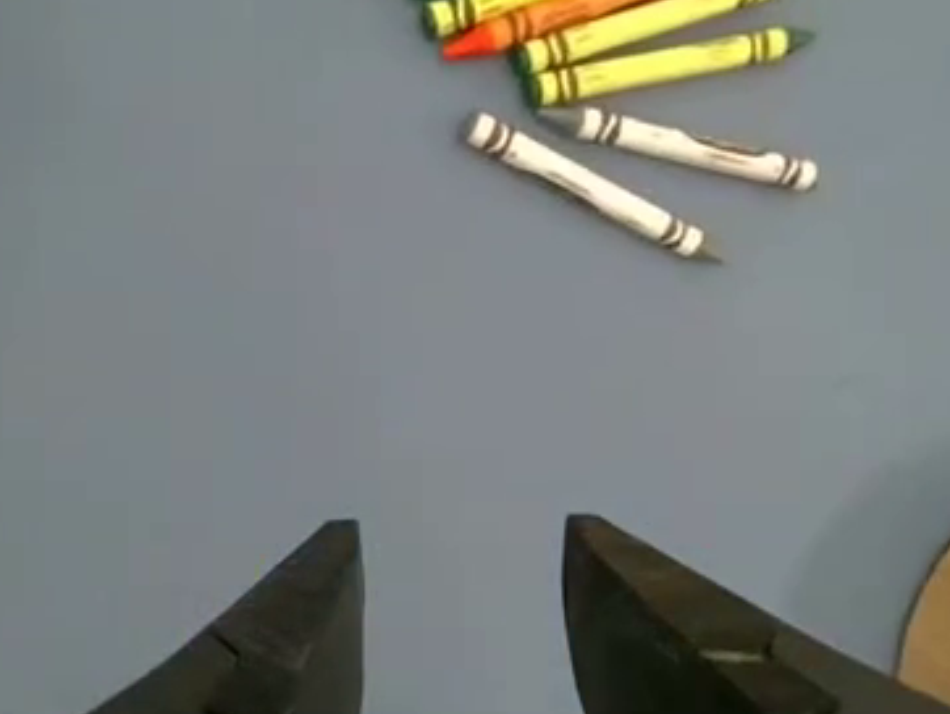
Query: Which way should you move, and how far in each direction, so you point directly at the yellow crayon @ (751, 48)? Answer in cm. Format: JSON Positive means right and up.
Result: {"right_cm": 9.6, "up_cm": 7.1}
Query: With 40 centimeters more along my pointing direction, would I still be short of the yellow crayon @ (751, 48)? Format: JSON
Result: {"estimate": false}
